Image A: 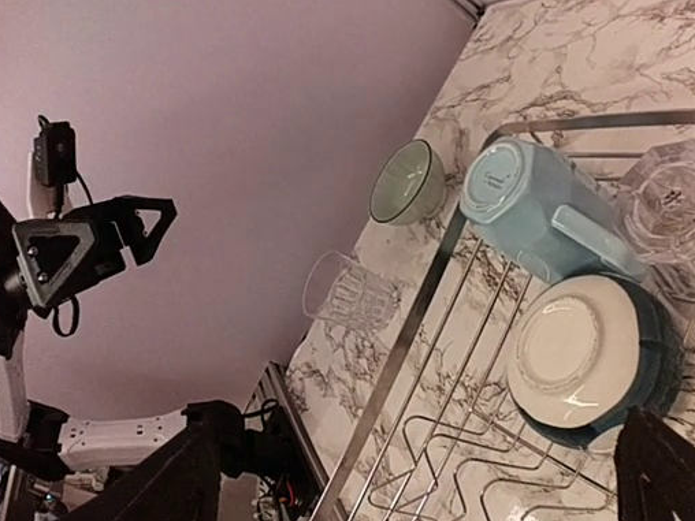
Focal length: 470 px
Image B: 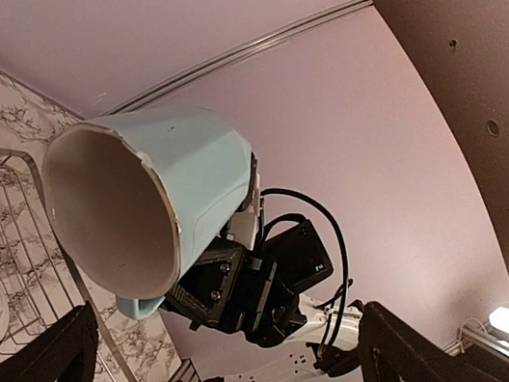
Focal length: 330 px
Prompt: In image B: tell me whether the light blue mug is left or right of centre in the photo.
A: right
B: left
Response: B

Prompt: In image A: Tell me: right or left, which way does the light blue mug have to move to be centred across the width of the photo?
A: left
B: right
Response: A

